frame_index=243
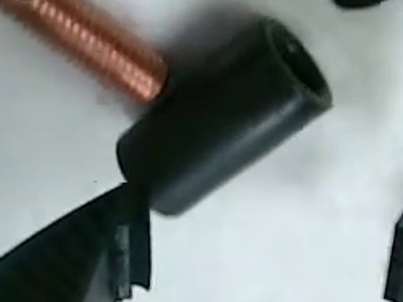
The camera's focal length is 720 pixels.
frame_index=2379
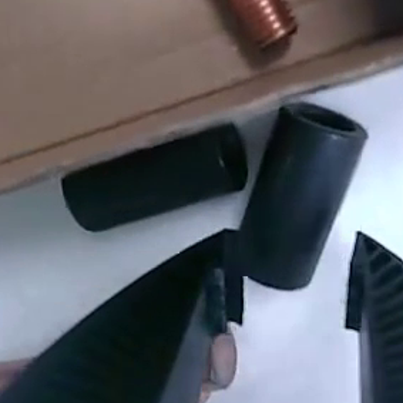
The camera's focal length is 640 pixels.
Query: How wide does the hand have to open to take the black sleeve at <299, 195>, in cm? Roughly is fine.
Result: 2 centimetres
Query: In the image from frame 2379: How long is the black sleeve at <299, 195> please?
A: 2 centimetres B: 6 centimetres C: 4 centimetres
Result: C
